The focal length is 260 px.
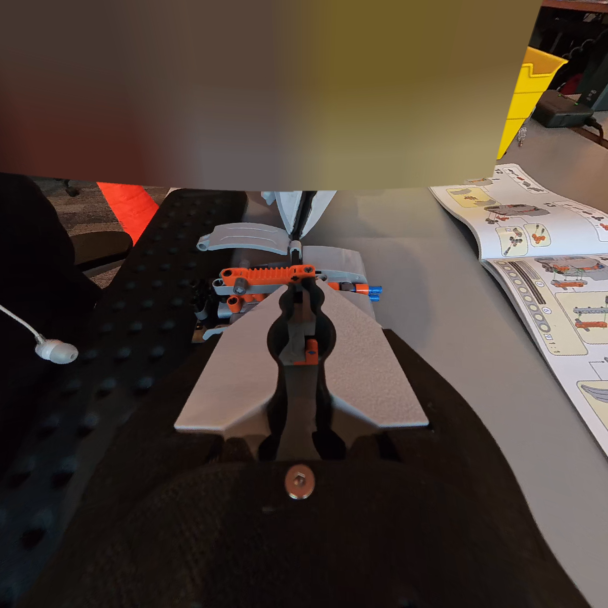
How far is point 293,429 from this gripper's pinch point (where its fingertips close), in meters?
0.090

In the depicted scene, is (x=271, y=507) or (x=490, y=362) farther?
(x=490, y=362)

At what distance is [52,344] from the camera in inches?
6.35

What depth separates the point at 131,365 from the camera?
16.6cm

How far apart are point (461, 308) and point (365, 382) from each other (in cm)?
16.9

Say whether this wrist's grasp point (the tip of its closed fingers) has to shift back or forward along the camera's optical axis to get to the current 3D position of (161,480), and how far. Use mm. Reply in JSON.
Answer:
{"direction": "back", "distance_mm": 99}

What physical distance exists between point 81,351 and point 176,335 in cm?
6.5

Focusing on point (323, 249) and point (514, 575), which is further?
point (323, 249)

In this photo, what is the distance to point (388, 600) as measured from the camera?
0.037 m

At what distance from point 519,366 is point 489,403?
38 millimetres

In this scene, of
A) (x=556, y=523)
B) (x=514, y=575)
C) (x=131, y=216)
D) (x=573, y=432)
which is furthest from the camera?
(x=131, y=216)

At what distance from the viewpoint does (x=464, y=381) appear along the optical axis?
167mm

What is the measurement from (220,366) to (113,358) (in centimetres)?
13.5

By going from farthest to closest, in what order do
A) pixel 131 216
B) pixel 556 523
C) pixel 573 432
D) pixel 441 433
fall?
pixel 131 216, pixel 573 432, pixel 556 523, pixel 441 433

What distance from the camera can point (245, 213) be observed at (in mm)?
309

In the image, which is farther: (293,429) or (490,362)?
(490,362)

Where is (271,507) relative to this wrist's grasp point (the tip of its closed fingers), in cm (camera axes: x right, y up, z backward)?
(-0.4, -5.0, 10.6)

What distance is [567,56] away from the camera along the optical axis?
161.5 cm

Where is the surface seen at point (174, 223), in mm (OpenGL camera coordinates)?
(-137, 85, -268)

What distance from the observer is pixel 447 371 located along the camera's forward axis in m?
0.172

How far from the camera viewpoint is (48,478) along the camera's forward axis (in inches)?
5.06

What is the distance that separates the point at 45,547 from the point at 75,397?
2.80 inches

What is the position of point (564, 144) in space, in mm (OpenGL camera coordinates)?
(384, 235, -376)

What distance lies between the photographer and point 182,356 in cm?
16.9

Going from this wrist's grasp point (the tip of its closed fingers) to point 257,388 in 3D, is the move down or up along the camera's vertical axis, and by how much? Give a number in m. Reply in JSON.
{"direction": "down", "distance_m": 0.038}

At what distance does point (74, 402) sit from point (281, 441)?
0.412 feet

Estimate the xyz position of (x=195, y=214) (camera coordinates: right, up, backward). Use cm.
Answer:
(-11.7, 9.7, -27.6)
